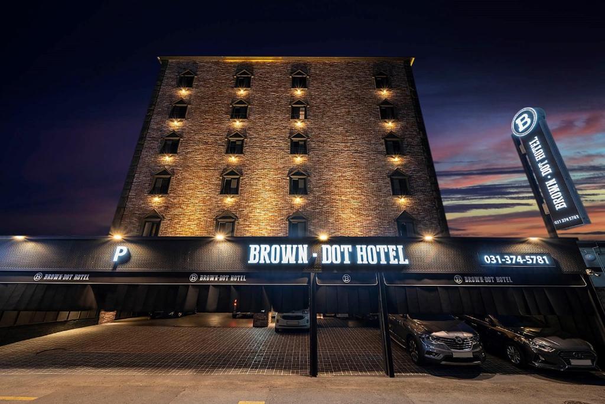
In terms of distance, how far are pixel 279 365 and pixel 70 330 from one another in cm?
1562

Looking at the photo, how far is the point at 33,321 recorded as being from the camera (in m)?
13.2

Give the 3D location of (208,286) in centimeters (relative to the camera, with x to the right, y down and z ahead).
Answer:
(-431, 387, 1032)

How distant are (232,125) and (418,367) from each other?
1876 cm

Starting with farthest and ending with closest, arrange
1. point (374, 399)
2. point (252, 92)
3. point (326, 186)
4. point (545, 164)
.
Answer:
1. point (252, 92)
2. point (326, 186)
3. point (545, 164)
4. point (374, 399)

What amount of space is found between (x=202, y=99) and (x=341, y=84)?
39.8 feet

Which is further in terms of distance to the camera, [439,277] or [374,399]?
[439,277]

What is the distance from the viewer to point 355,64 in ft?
68.7

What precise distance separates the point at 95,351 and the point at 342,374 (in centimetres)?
1199

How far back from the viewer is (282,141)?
1742 cm

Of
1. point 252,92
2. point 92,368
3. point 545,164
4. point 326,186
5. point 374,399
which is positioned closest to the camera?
point 374,399

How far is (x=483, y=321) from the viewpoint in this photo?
10.9 meters

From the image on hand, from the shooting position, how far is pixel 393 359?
10.2 metres

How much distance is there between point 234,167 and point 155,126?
780 centimetres

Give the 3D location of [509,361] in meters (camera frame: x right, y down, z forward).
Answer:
(8.84, 6.81, 9.62)

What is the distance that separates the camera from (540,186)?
428 inches

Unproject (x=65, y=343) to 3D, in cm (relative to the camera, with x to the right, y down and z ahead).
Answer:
(-1295, 771, 1231)

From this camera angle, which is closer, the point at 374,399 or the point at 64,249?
the point at 374,399

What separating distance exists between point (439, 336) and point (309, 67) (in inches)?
858

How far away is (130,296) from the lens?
405 inches

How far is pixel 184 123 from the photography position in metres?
18.2

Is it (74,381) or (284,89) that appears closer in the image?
(74,381)

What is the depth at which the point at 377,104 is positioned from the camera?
19.0 m
